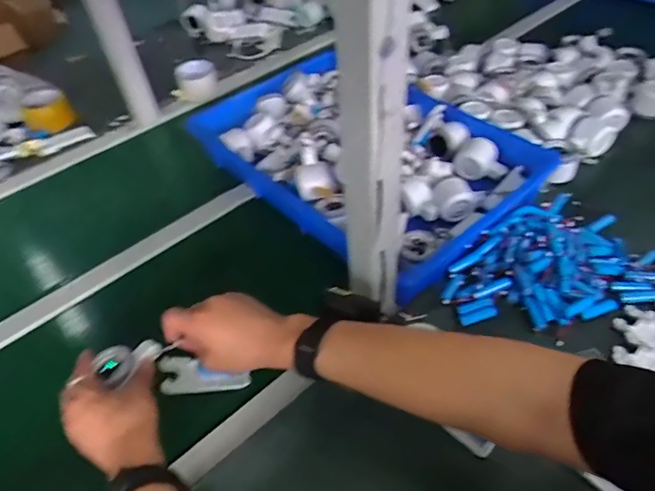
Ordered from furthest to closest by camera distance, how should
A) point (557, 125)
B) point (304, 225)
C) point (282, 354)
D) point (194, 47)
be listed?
point (194, 47), point (557, 125), point (304, 225), point (282, 354)

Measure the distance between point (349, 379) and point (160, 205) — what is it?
90.9 cm

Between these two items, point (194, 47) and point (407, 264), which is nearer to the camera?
point (407, 264)

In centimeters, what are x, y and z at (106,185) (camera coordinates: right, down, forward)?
(-53.1, -14.4, 112.5)

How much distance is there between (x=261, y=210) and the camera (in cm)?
83.6

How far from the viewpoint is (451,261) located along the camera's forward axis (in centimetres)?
65.8

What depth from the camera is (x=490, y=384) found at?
36.8 centimetres

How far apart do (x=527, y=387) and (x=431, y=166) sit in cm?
44.6

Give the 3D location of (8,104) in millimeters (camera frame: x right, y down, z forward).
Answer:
(-739, -326, 1083)

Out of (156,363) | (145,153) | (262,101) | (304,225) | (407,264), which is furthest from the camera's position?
(145,153)

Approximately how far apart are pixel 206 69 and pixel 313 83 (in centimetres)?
32.6

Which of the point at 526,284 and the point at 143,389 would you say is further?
the point at 526,284

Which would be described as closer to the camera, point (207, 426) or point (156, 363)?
point (156, 363)

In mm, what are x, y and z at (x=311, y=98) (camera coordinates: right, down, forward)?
(-29, -269, 858)

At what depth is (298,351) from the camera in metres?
0.452

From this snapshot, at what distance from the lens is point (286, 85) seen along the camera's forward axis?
37.53 inches

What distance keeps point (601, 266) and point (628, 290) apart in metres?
0.045

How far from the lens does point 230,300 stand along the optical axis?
498 mm

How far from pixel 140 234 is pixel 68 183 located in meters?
0.207

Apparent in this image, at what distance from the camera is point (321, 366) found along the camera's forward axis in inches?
17.12

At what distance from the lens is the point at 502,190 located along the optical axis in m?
0.751

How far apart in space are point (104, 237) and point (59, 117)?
308mm

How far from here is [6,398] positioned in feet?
2.765
